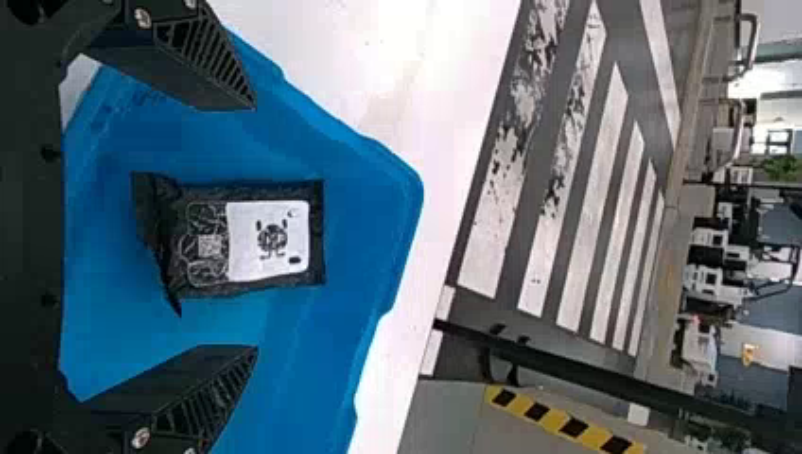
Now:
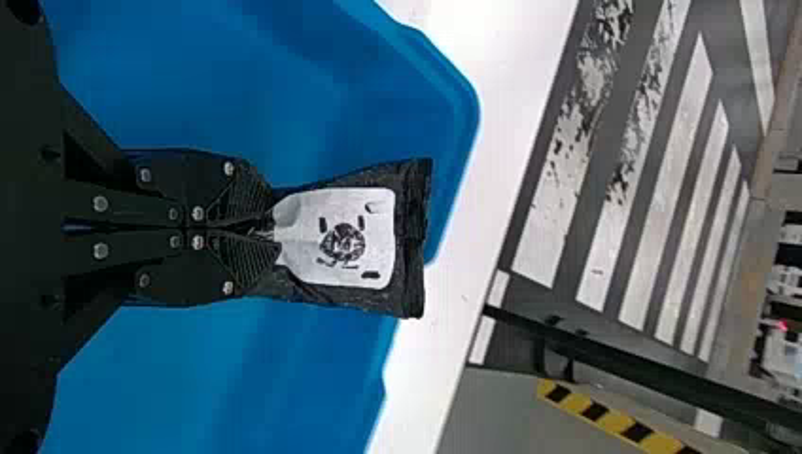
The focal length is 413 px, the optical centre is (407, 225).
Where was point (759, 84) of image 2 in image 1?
[667, 106]
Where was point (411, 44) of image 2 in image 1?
[372, 151]
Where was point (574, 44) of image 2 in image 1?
[507, 75]
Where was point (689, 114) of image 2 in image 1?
[610, 134]
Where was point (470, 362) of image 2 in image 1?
[422, 374]
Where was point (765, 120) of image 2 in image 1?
[674, 138]
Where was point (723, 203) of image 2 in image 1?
[643, 209]
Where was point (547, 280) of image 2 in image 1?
[490, 292]
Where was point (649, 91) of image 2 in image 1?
[575, 114]
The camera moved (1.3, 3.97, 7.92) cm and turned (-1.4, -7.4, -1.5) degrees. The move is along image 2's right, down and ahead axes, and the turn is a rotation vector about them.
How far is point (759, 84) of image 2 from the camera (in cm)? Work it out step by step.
Same point in image 1: (667, 106)
Lens distortion: small
With the camera's turn undone = (667, 106) rotated by (1.4, 7.4, 1.5) degrees = (755, 91)
Disparity in y = 91 - 84 = 7 px, too small to triangulate
Depth by eye: about 461.1 cm
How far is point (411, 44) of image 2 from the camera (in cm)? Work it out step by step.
Same point in image 1: (372, 151)
Lens distortion: small
With the camera's turn undone = (372, 151) rotated by (1.4, 7.4, 1.5) degrees = (427, 141)
Disparity in y = 141 - 44 = 97 px
Pixels from centre = 141 - 225 = -84 px
Depth = (focal length * move down - pixels from centre * move ahead) / disparity = (413 * 3.97 - (-84) * 7.92) / 97 = (1639.61 - (-665.28)) / 97 = 2304.89 / 97 = 23.8 cm
